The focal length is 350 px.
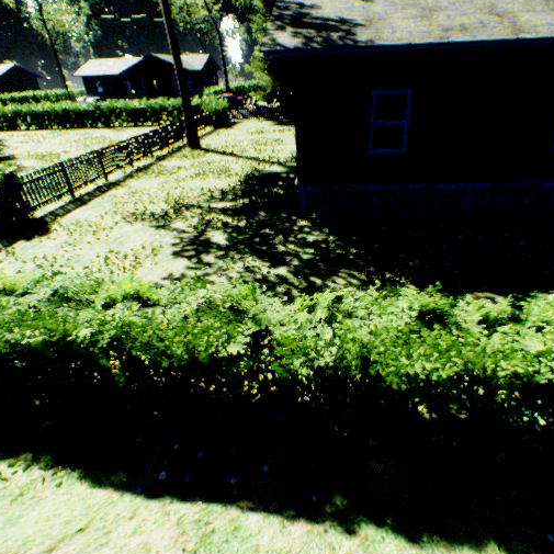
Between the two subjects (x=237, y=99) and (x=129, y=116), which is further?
(x=237, y=99)

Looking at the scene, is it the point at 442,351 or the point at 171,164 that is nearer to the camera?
the point at 442,351

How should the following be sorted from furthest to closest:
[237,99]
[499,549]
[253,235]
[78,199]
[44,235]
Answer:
[237,99], [78,199], [44,235], [253,235], [499,549]

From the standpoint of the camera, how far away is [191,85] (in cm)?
5584

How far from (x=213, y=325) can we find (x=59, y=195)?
44.0 feet

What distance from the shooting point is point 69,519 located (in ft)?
11.4

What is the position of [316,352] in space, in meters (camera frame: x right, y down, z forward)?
(0.42, 0.78, 3.56)

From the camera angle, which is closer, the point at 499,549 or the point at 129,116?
the point at 499,549

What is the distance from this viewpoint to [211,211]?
1259cm

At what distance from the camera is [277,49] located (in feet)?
26.2

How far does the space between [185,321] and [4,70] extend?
89.0 meters

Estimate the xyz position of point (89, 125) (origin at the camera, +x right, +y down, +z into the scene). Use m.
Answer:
(-18.38, -14.91, 36.84)

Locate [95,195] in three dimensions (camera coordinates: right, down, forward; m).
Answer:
(-7.35, -3.30, 15.15)

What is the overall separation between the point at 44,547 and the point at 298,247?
7.64 meters

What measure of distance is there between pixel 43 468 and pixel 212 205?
10120mm

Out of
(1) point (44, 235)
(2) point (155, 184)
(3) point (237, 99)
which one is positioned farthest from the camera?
(3) point (237, 99)

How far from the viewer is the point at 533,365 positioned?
3.13m

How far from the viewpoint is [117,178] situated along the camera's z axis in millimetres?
17566

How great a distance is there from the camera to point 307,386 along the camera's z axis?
410cm

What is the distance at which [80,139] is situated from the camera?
1145 inches

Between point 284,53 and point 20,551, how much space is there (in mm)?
9180

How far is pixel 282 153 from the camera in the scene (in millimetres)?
20678

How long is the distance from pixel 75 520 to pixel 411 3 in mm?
12584
